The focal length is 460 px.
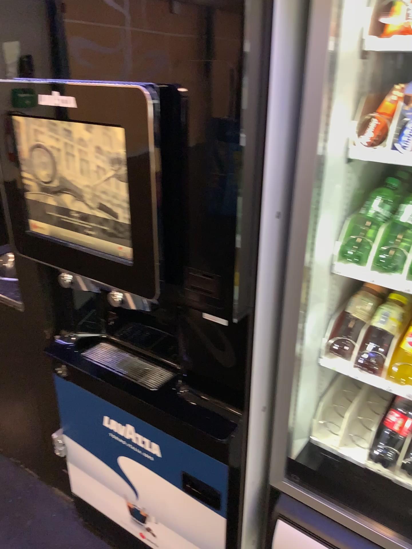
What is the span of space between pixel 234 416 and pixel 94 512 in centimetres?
92

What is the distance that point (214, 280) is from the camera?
3.00 feet

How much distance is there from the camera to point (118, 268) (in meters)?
0.98

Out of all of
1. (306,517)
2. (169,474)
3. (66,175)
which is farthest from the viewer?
(169,474)

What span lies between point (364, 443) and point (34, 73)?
1265 millimetres

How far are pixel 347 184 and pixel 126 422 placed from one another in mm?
875

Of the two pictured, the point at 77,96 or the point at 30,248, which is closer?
the point at 77,96

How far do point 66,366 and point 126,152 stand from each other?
0.75 m

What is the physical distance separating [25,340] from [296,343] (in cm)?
98

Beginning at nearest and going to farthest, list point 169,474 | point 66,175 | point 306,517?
point 66,175
point 306,517
point 169,474

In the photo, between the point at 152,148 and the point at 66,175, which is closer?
the point at 152,148

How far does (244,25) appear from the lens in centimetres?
72

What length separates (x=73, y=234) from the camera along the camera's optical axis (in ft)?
3.47

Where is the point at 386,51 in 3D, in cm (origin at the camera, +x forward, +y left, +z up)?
(76, -30, 36)

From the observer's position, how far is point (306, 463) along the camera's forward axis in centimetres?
142

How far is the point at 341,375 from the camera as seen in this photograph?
50.8 inches

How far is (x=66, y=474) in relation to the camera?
1777 millimetres

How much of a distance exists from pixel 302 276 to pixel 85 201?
0.51 metres

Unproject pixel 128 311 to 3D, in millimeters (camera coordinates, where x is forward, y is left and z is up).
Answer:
(1133, 189, -105)

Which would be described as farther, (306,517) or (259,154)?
(306,517)

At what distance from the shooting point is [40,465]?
1.83m

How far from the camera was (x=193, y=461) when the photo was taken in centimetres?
115

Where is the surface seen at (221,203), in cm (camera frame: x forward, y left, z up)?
(85, -3, 12)
